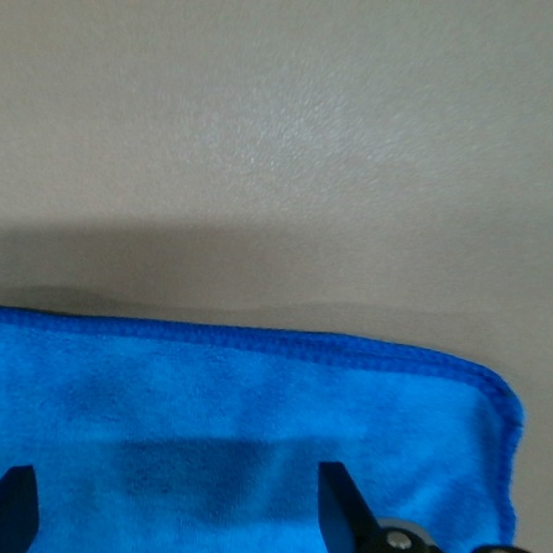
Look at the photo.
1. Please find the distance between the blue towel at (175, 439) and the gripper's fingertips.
approx. 1.3 centimeters
